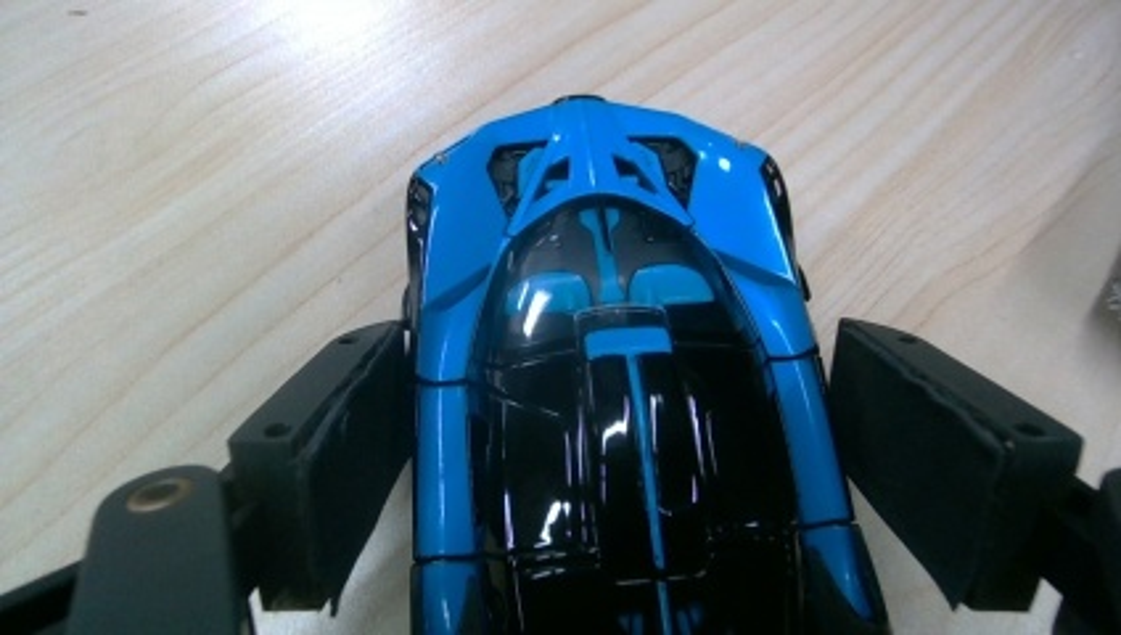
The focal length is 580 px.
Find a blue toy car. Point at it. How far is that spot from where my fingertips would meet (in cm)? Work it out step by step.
Where the fingertips would meet: at (609, 355), depth ≈ 11.4 cm
Blue toy car: at (635, 509), depth ≈ 6.8 cm
Forward = object depth - fingertip depth = 6.8 - 11.4 = -4.6 cm
Right of the fingertips ≈ -0.1 cm
Down from the fingertips ≈ 1.5 cm
Straight-line distance = √(forward² + right² + down²) = √((-4.6)² + (-0.1)² + 1.5²) = 4.8 cm
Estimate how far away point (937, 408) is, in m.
0.07
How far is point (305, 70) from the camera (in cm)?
14.2
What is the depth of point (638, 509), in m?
0.07
